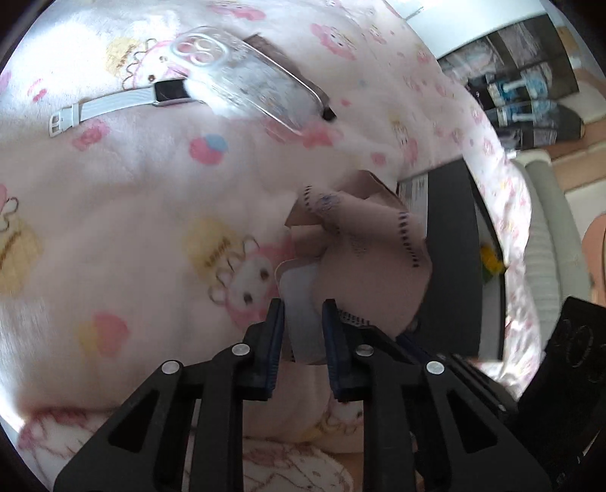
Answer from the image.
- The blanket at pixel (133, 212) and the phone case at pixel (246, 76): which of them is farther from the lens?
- The phone case lies farther out.
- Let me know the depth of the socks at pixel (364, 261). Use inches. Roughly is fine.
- I'd say 4 in.
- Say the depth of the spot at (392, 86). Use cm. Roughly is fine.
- Close to 33 cm.
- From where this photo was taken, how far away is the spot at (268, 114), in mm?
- Approximately 173 mm.
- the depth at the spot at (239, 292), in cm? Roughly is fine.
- 15 cm, roughly.
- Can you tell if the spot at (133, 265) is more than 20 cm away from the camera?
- No
